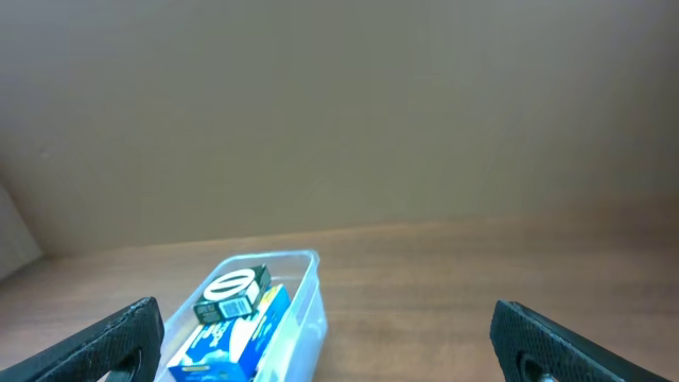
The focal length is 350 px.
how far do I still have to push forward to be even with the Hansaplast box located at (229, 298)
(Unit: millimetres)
195 mm
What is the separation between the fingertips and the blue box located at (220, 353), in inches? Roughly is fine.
10 in
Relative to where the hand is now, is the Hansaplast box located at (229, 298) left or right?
left
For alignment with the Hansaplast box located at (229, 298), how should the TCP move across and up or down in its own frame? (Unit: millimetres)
108 mm left and 171 mm down
